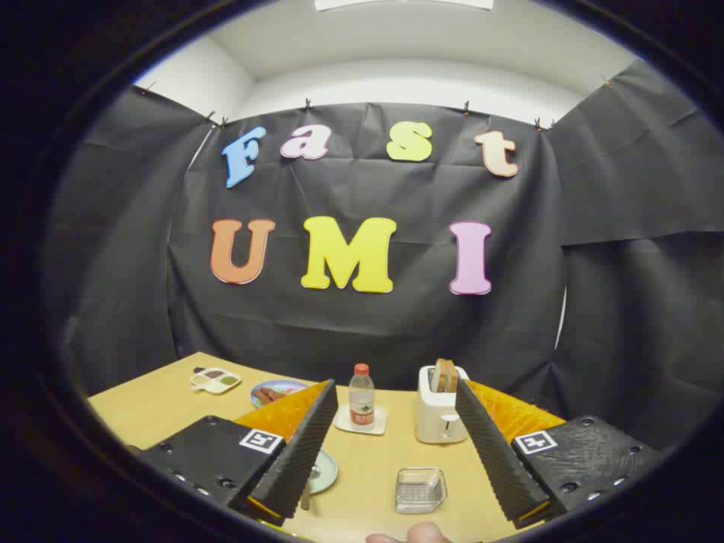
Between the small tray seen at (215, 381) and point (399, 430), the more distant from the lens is the small tray seen at (215, 381).
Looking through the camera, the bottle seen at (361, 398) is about 460 millimetres away.
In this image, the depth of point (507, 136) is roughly 799 millimetres.
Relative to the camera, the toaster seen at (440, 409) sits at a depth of 387 millimetres.
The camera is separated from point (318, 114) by 902 millimetres.
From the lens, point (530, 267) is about 763 millimetres away.
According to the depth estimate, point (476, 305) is 813 millimetres from the camera.
